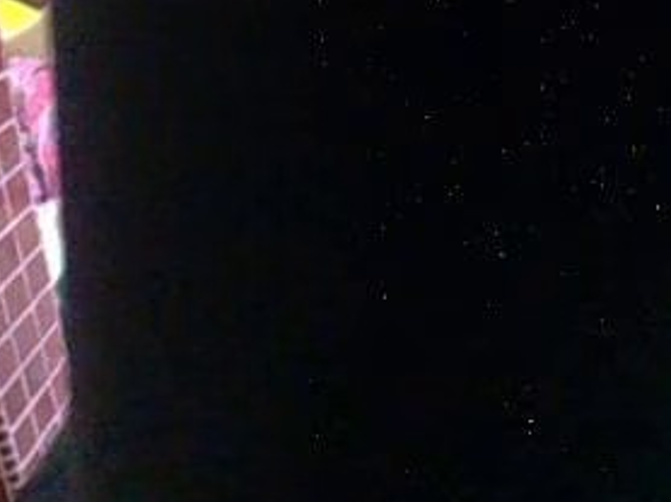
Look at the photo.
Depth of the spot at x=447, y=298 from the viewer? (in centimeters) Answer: 6.3
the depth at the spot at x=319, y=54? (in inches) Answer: 2.2
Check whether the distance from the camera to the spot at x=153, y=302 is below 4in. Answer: Yes.
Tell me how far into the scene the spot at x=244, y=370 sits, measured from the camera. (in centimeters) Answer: 6.5
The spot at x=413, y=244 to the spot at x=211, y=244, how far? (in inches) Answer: 0.5
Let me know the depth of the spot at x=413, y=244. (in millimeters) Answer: 61
